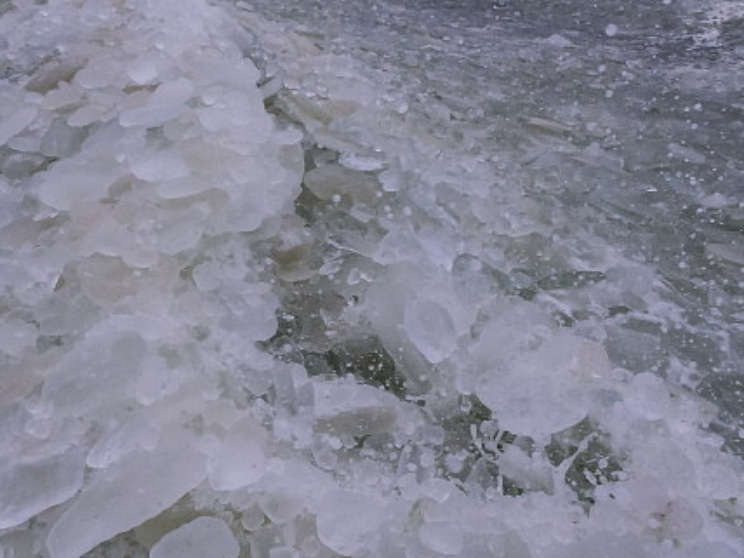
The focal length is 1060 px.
Operator: Report the depth value at the broken ice chunk at (544, 386). I need it in metres. Format: JSON
Robot: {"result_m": 2.00}
